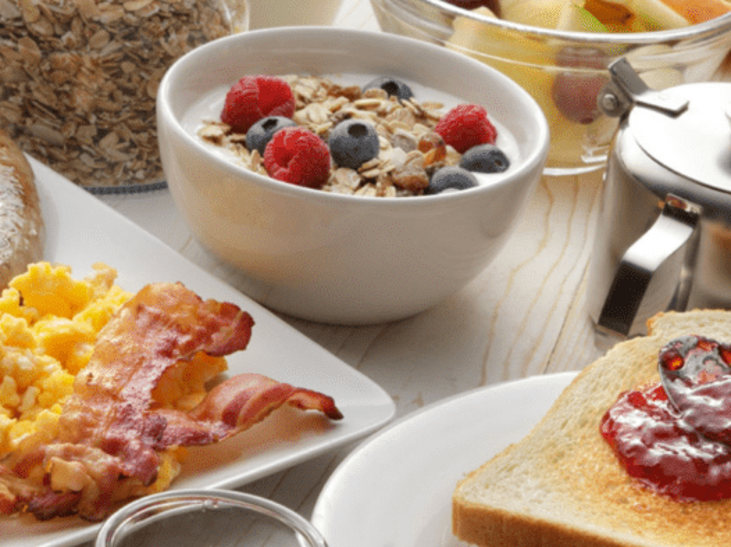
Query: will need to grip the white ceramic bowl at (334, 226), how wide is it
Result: 4.6 inches
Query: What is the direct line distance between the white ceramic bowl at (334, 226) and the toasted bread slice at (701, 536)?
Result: 6.3 inches
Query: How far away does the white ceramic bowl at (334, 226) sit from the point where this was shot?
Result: 25.2 inches
